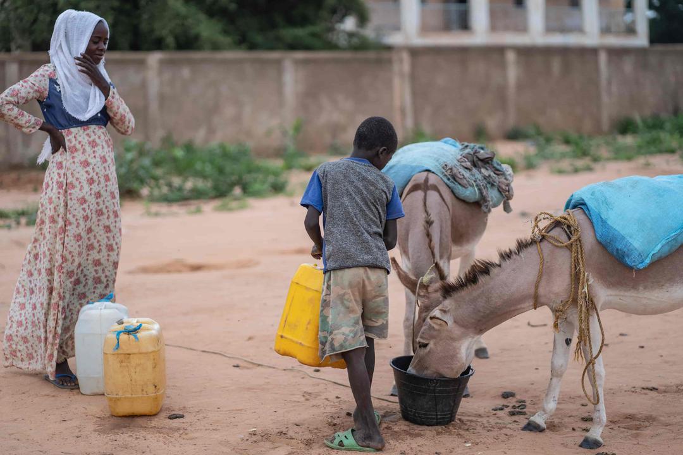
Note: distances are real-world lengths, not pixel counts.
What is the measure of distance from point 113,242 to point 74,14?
4.71 ft

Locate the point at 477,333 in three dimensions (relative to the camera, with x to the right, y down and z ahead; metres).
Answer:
(0.72, 0.56, 4.02)

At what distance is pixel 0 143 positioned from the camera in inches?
607

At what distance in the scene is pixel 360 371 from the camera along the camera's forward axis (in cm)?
387

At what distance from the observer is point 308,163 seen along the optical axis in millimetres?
15766

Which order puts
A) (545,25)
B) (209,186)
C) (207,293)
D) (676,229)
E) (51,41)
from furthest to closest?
1. (545,25)
2. (209,186)
3. (207,293)
4. (51,41)
5. (676,229)

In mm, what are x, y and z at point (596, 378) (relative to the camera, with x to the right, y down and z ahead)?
(1327, 788, 3963)

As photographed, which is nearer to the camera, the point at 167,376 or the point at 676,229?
the point at 676,229

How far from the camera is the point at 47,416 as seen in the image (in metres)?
4.41

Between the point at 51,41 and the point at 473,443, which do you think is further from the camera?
the point at 51,41

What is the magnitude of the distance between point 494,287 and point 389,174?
5.12 ft

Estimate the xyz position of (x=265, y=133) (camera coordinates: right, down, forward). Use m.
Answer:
(-1.77, -2.18, 17.67)

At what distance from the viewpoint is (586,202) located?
401 cm

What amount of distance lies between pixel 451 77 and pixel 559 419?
15595 millimetres

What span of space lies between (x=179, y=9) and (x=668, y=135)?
11.8 meters

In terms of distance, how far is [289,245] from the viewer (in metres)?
9.41

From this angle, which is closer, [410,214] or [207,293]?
[410,214]

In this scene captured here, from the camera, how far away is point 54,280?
4.75 meters

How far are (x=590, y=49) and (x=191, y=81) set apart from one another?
428 inches

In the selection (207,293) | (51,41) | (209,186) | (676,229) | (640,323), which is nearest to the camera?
(676,229)

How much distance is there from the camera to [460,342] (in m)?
4.00

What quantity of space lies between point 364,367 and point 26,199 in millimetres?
10504

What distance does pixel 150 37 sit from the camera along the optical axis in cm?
1812
